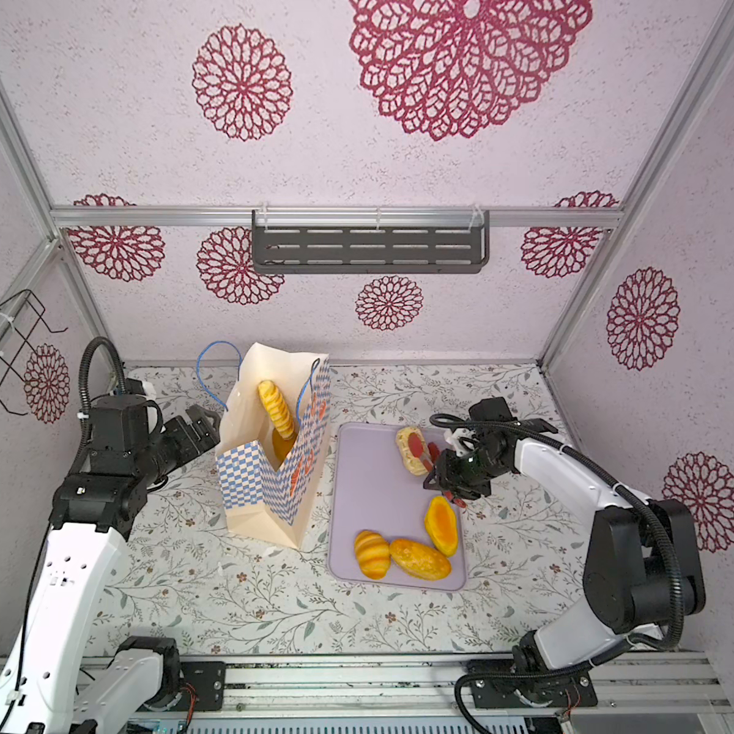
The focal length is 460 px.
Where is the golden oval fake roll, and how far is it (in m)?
(413, 558), 0.845 m
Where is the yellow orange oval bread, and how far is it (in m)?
(440, 519), 0.913 m
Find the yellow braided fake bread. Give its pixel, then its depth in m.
(275, 405), 0.943 m
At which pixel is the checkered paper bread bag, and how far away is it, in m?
(272, 459), 0.732 m
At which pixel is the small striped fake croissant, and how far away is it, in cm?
(374, 553), 86.8 cm
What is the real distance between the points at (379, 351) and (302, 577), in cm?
66.3
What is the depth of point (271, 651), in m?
0.794
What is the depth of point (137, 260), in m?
1.043
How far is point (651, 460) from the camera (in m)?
0.917
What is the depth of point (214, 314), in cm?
116.1
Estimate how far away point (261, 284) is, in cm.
110.0
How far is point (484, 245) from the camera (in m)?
0.931
